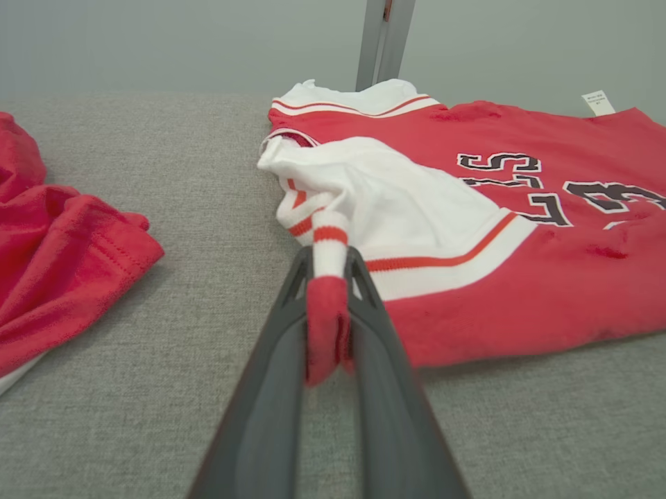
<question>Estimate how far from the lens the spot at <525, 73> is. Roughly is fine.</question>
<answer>667 mm</answer>
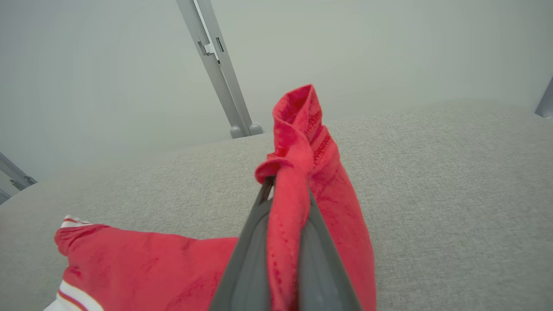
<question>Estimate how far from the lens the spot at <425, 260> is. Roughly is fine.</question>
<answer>170 mm</answer>
